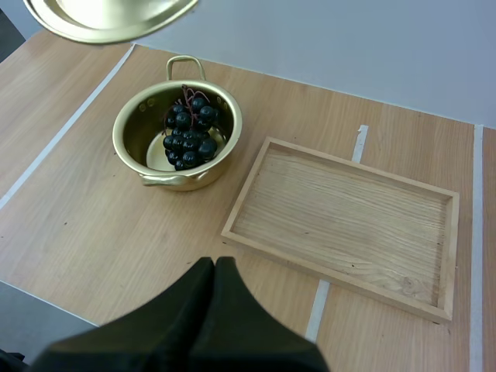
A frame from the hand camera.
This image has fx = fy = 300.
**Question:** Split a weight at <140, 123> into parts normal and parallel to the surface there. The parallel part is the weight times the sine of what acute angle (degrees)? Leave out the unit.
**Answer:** 80

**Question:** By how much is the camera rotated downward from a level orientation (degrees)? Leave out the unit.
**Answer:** 60

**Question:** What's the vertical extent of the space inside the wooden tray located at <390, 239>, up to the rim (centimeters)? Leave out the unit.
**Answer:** 1.6

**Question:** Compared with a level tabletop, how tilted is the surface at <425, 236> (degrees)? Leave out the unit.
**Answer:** 1

